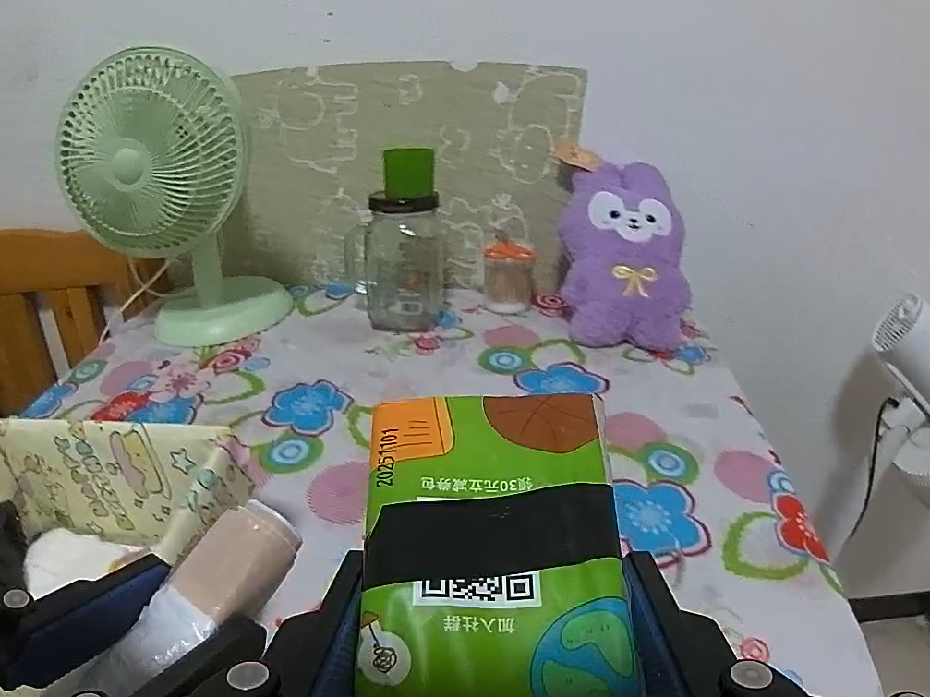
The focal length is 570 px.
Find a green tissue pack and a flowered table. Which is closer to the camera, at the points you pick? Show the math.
Green tissue pack: pixel (492, 519), depth ≈ 11.0 cm
Flowered table: pixel (409, 380), depth ≈ 49.8 cm
Comparison: 11.0 < 49.8
Closer to the camera: green tissue pack
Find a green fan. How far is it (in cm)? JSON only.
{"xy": [160, 196], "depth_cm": 42.4}
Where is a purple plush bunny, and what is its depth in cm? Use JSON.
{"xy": [627, 260], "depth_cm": 54.7}
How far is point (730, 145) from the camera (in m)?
0.586
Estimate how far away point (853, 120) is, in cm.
54.3
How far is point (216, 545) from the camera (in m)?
0.133
